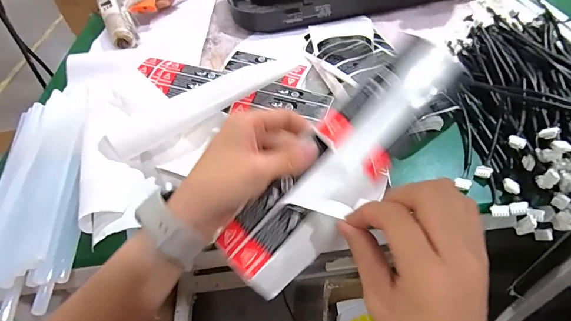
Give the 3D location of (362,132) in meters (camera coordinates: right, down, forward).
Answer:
(0.062, -0.022, 0.277)

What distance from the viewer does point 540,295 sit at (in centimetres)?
59.4

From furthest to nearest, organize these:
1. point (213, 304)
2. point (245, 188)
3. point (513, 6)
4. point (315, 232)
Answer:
point (213, 304), point (513, 6), point (315, 232), point (245, 188)

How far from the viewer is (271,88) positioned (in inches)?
17.82

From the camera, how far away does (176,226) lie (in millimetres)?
233

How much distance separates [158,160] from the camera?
0.429 metres

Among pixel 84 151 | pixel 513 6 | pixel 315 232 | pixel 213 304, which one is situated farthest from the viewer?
pixel 213 304

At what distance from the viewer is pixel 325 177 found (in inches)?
10.68

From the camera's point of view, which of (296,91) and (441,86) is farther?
(296,91)

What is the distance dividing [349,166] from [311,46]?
0.294 metres

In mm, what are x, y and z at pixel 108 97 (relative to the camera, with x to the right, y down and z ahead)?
(-235, -83, 458)

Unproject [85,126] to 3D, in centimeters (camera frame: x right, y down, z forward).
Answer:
(-25.1, -4.3, 43.4)

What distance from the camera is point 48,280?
31.7 cm

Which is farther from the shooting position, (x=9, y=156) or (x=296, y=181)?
(x=9, y=156)

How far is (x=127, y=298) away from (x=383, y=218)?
182mm

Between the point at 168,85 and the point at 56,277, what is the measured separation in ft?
0.881

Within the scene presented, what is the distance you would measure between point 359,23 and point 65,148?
455 mm

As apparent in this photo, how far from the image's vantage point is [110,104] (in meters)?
0.447

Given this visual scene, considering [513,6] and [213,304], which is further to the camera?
[213,304]

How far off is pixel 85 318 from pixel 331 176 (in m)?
0.204

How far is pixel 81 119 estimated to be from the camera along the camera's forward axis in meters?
0.446

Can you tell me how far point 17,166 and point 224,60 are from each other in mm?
303

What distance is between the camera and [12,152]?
432 millimetres
